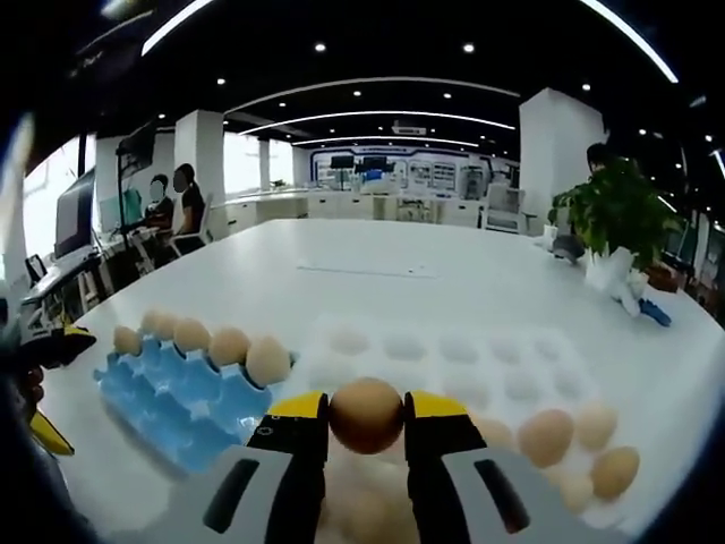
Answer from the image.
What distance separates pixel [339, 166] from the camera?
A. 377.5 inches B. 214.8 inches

B

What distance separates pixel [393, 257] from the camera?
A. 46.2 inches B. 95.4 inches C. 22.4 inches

C

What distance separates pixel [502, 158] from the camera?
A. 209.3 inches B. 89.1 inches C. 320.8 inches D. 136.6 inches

A

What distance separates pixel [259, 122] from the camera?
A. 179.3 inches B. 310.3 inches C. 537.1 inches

A

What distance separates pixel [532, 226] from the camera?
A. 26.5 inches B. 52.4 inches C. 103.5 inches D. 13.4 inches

C

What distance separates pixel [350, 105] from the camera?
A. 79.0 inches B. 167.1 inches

B

